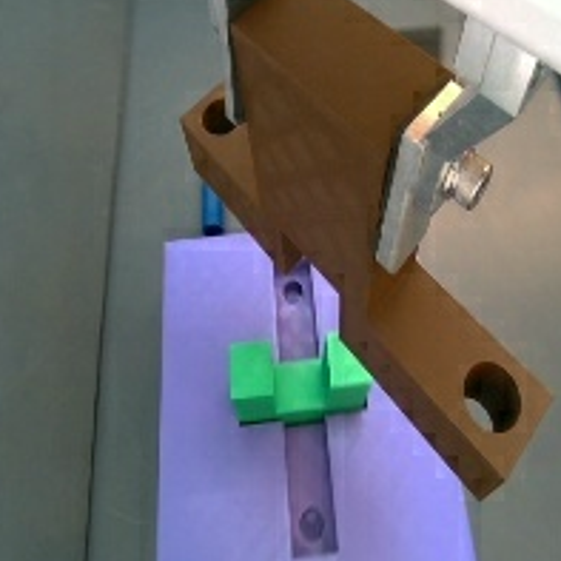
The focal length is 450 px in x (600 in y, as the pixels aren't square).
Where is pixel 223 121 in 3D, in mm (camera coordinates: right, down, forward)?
(-32, -68, 249)

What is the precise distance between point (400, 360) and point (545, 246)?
14.50 inches

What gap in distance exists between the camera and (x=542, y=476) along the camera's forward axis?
38.9 cm

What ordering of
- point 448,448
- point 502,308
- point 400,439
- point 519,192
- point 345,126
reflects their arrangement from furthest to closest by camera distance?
point 519,192 → point 502,308 → point 400,439 → point 448,448 → point 345,126

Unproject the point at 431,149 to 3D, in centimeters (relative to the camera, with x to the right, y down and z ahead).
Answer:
(3.8, -2.5, 11.0)

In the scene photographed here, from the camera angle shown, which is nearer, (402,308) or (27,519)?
(402,308)

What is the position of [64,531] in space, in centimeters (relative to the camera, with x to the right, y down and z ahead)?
(-17.6, 15.3, 37.1)

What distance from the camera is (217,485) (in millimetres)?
345

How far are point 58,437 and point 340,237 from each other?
12.79 inches

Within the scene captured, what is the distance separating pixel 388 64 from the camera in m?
0.133

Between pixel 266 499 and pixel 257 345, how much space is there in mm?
91

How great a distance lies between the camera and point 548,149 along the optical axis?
0.499 m

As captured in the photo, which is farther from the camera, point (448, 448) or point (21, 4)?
point (21, 4)

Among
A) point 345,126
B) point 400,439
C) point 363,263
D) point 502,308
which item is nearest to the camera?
point 345,126

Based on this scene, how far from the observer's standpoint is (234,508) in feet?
1.117

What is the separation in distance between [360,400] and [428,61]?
239mm

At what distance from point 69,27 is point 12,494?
37.3 cm

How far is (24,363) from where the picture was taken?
1.243 feet

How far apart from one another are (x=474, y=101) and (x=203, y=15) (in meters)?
0.560

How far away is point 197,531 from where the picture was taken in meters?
0.335

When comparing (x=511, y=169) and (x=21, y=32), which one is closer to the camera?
(x=21, y=32)

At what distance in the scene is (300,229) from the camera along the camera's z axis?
18.9cm

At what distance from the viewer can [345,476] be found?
1.133 feet
